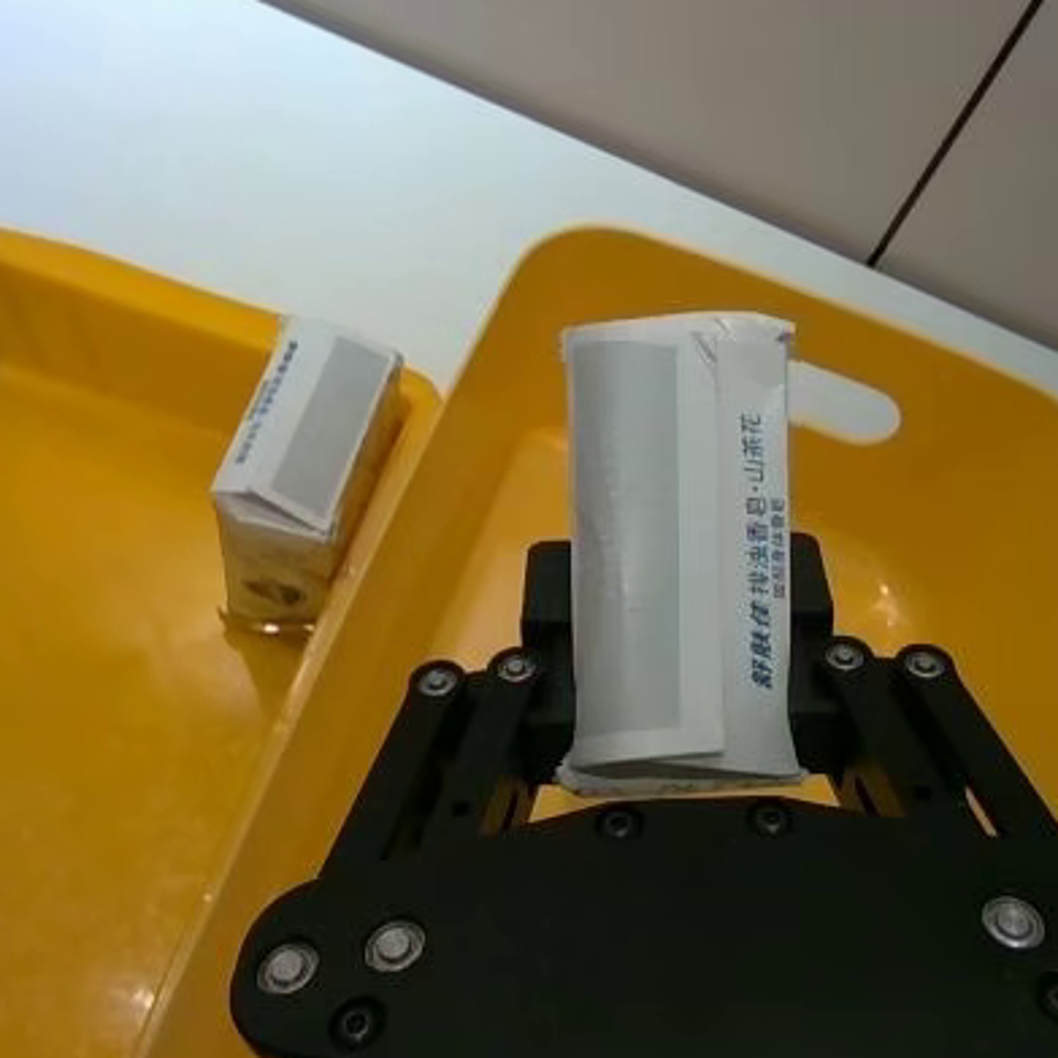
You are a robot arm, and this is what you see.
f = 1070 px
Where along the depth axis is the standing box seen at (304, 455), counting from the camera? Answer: 28.0 cm
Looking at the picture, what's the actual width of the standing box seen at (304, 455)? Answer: 3.8 cm
